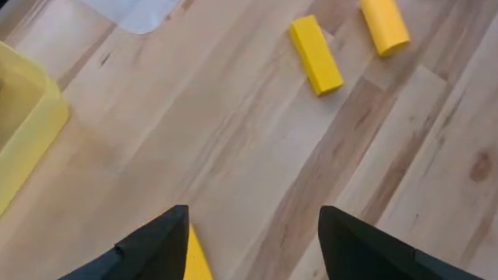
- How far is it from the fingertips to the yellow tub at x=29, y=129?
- 21.3 centimeters
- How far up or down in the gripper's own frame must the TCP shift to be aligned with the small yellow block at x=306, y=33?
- 6.5 centimeters up
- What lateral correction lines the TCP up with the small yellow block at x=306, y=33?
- 6.2 centimeters right
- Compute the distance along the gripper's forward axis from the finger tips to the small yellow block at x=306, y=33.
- 24.6 centimeters
